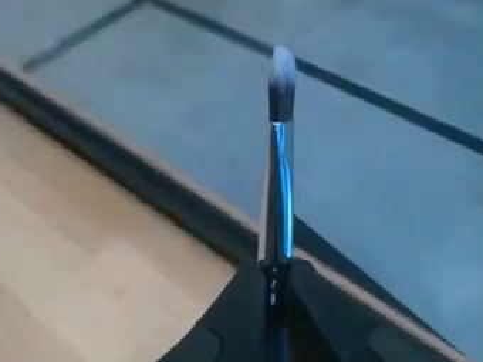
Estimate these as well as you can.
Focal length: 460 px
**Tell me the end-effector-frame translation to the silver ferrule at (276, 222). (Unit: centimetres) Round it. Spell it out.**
zero centimetres to the right, two centimetres up and zero centimetres forward

